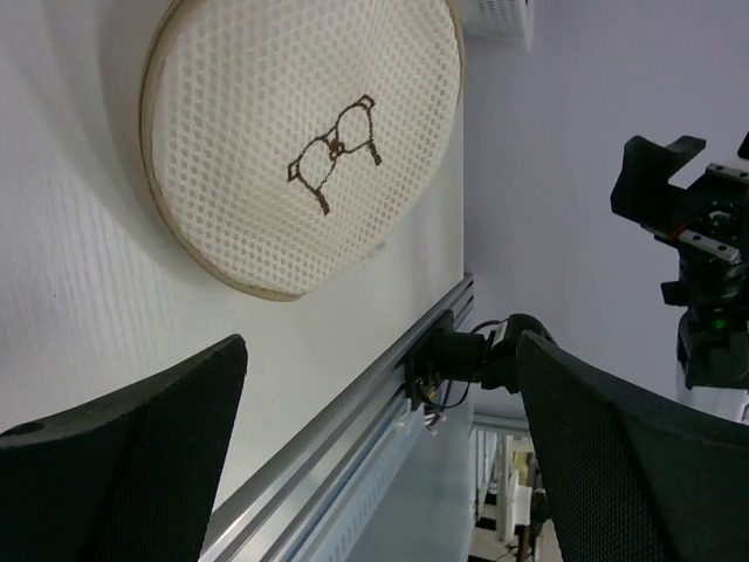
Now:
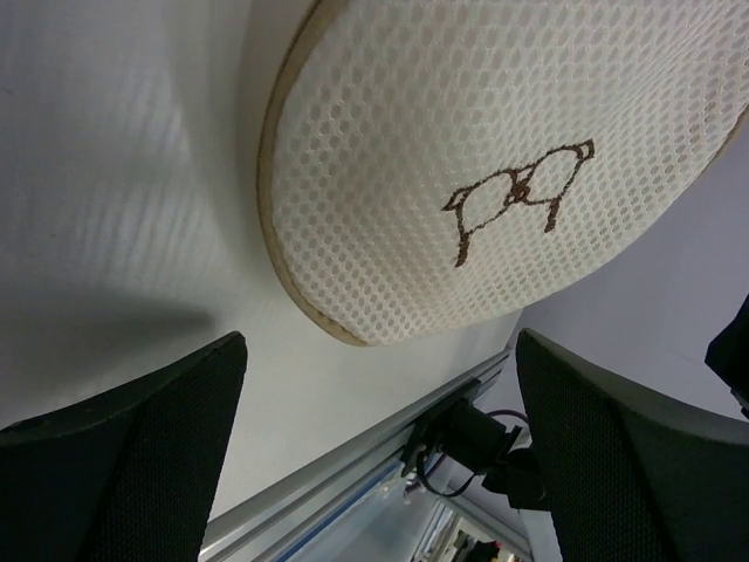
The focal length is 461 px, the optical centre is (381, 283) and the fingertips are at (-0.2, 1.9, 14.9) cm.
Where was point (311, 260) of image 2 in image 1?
[223, 251]
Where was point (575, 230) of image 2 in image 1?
[398, 155]
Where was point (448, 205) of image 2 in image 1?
[290, 177]
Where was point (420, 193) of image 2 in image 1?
[266, 177]
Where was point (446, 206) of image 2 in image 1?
[289, 178]
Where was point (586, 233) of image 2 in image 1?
[408, 153]
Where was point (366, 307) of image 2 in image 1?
[280, 269]
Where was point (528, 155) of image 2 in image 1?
[325, 123]
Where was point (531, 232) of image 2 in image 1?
[367, 170]
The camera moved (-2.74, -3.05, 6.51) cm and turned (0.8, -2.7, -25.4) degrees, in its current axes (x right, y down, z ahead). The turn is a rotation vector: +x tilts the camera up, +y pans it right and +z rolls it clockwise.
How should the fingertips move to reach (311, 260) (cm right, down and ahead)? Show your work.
Match in image 1: (223, 251)
Lens distortion: small
With the camera's turn undone = (223, 251) rotated by (-0.8, 2.7, 25.4) degrees = (273, 199)
Parallax in y = 199 - 260 = -61 px
Pixels from centre = 199 - 283 = -84 px
Depth = (focal length * move down - pixels from centre * move ahead) / parallax = (461 * (-3.05) - (-84) * 6.51) / (-61) = (-1406.05 - (-546.84)) / (-61) = -859.21 / (-61) = 14.1 cm
Right of the camera = (x - centre x) * depth / focal length = (311 - 381) * 14.1 / 461 = -2.1 cm
Down from the camera = (y - centre y) * depth / focal length = (260 - 283) * 14.1 / 461 = -0.7 cm
From the fingertips = (right, down, depth) - fingertips = (-2.1, -0.7, 14.1) - (-0.2, 1.9, 14.9) = (-1.9, -2.6, -0.8) cm
Between the fingers? no
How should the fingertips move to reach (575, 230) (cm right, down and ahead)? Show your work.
Match in image 1: (398, 155)
Lens distortion: small
With the camera's turn undone = (398, 155) rotated by (-0.8, 2.7, 25.4) degrees = (471, 185)
Parallax in x = 471 - 575 = -104 px
Pixels from centre = 471 - 381 = 90 px
Depth = (focal length * move right - pixels from centre * move ahead) / parallax = (461 * (-2.74) - 90 * 6.51) / (-104) = (-1263.14 - 585.9) / (-104) = -1849.04 / (-104) = 17.8 cm
Right of the camera = (x - centre x) * depth / focal length = (575 - 381) * 17.8 / 461 = 7.5 cm
Down from the camera = (y - centre y) * depth / focal length = (230 - 283) * 17.8 / 461 = -2.0 cm
From the fingertips = (right, down, depth) - fingertips = (7.5, -2.0, 17.8) - (-0.2, 1.9, 14.9) = (7.7, -3.9, 2.9) cm
Between the fingers? no
